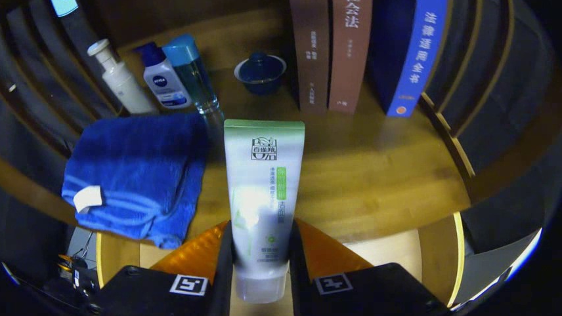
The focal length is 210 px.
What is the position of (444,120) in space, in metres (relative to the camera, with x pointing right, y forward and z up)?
(0.233, 0.234, 0.052)

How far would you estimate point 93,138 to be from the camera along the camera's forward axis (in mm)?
199

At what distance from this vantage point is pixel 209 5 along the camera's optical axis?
0.24m

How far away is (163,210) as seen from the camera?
0.18 meters

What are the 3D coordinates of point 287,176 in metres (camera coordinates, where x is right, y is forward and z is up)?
(0.003, 0.110, -0.011)

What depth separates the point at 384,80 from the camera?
0.25m

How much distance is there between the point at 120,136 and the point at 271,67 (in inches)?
9.10

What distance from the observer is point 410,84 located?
211 millimetres

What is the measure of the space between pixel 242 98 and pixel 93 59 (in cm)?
29.0

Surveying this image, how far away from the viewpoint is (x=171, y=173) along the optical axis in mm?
191

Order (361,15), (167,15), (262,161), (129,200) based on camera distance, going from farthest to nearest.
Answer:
(167,15) > (129,200) > (361,15) > (262,161)

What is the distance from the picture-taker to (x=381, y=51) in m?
0.23

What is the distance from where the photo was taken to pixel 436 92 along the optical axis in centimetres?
22.9

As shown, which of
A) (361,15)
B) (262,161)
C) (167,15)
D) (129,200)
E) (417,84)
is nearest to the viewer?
(262,161)

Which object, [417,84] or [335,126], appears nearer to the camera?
[417,84]

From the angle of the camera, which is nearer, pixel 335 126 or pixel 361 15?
pixel 361 15

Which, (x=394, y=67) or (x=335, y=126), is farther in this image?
(x=335, y=126)

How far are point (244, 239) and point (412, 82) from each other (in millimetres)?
253

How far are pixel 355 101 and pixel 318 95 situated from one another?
52 mm

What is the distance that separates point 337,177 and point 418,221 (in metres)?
0.12

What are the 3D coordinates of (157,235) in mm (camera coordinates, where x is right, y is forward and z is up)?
(-123, 181, -96)

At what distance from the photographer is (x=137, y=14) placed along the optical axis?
0.720 feet
